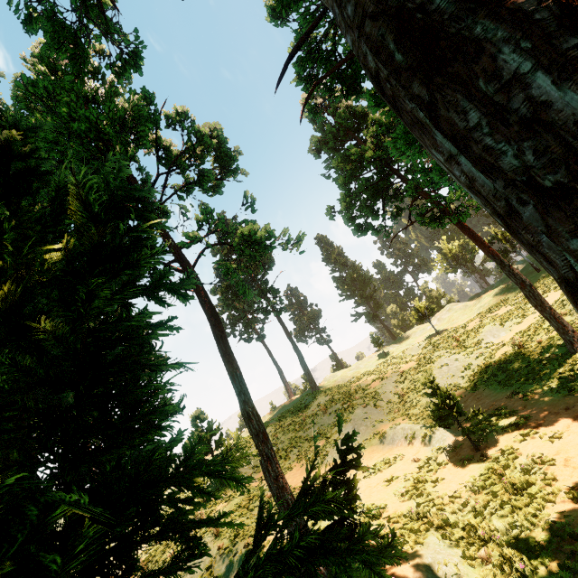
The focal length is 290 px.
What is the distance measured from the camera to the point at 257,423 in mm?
9688

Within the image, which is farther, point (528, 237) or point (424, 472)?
point (424, 472)

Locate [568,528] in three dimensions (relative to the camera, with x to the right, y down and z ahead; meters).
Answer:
(6.59, 5.66, 6.82)

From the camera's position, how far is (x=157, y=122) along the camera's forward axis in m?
10.2

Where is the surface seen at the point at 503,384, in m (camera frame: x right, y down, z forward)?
(12.11, 5.38, 16.31)

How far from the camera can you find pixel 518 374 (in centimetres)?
1622

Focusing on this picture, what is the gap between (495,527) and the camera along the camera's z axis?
7.84 m

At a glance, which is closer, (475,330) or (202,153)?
(202,153)

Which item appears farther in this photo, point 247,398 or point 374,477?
point 374,477

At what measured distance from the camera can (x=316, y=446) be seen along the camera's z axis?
11.8ft

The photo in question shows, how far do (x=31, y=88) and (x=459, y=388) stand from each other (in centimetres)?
2504

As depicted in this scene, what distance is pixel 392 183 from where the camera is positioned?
19.0m

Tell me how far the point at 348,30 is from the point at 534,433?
14.8 metres

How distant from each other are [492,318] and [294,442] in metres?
21.5

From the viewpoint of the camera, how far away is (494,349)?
2136cm

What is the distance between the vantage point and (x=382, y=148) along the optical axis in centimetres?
1658

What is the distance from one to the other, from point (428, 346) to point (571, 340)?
49.4 feet

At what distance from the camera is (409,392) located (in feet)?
74.6

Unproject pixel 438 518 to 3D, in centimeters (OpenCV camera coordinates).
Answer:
(474, 729, 916)

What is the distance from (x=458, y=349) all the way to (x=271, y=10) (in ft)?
84.4

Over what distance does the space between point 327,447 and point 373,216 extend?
16.1 m

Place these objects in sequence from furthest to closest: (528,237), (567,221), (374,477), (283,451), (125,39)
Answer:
(283,451) → (374,477) → (125,39) → (528,237) → (567,221)

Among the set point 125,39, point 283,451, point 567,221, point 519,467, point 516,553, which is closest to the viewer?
point 567,221
